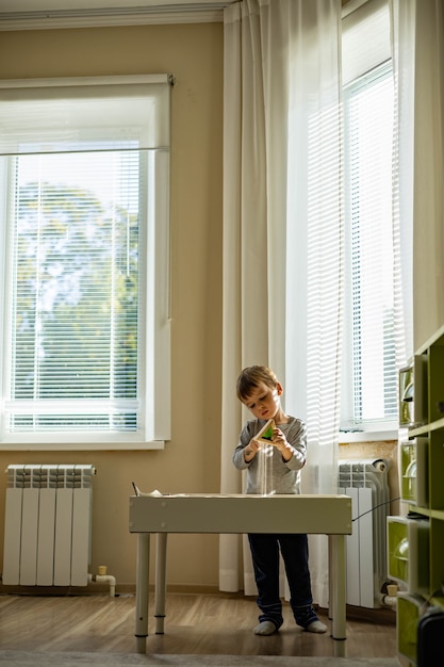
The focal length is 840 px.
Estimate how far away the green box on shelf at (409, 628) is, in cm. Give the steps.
Edges: (418, 597), (406, 662)
True size ≈ 19.4 cm
Size in the image = √((418 − 406)² + (662 − 597)²) = 66 px
Distance = focal length × true size / size in the image = 840 × 19.4 / 66 = 246.9 cm
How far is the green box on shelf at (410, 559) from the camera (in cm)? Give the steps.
Edges: (409, 518), (409, 593)
True size ≈ 21.4 cm
Size in the image = 593 − 518 = 75 px
Distance = focal length × true size / size in the image = 840 × 21.4 / 75 = 239.7 cm
